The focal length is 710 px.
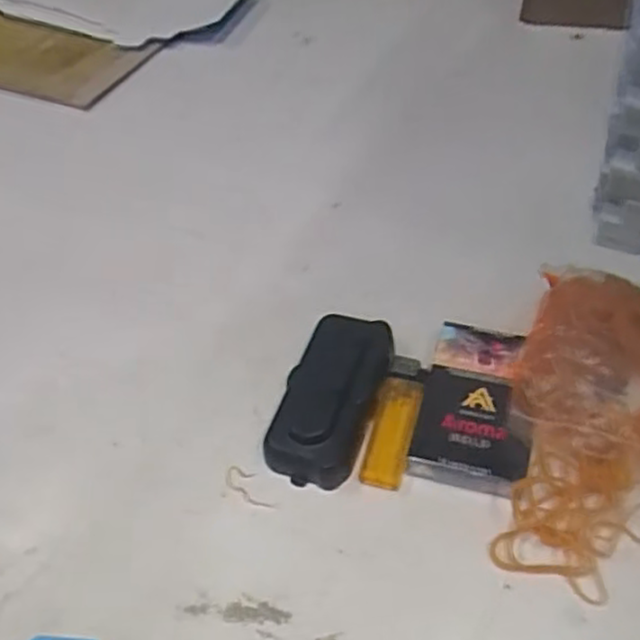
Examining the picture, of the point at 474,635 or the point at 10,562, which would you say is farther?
the point at 10,562

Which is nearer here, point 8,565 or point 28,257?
point 8,565

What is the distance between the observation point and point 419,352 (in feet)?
1.367

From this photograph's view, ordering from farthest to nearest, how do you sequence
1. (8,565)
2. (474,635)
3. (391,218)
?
(391,218) > (8,565) > (474,635)

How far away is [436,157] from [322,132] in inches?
4.05

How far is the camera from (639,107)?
1.298 ft

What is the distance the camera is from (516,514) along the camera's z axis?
0.357 metres

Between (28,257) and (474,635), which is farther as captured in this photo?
(28,257)

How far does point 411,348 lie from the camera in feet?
1.378

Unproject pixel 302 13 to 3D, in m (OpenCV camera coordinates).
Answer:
(-0.017, -0.301, 0.695)

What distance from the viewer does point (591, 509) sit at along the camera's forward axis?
0.352 meters

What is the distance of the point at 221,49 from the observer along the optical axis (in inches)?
27.21

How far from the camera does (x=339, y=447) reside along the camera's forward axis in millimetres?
377

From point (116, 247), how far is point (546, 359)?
0.319m

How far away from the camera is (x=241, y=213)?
543 millimetres

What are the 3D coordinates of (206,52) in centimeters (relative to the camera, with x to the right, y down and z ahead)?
(-11.0, -26.0, 69.1)

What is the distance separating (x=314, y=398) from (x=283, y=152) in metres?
0.276

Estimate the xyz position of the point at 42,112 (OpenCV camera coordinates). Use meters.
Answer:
(-0.250, -0.188, 0.647)

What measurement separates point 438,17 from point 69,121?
36.1 centimetres

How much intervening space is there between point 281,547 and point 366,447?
68mm

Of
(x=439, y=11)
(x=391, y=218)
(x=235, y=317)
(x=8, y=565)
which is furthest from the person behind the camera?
(x=439, y=11)

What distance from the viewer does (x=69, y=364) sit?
45.1 cm

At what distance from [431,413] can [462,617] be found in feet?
0.345
